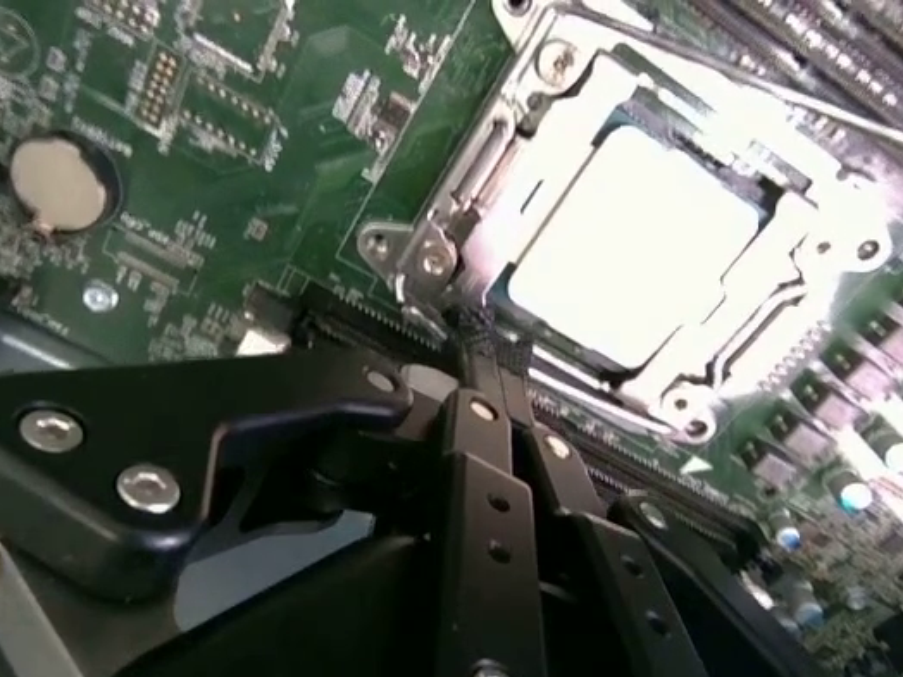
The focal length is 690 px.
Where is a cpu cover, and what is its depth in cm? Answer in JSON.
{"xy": [600, 293], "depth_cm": 15.1}
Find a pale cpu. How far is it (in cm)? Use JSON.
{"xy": [635, 242], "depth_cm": 14.4}
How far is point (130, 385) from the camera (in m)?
0.09
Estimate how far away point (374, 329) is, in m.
0.16
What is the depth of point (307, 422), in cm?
9.8
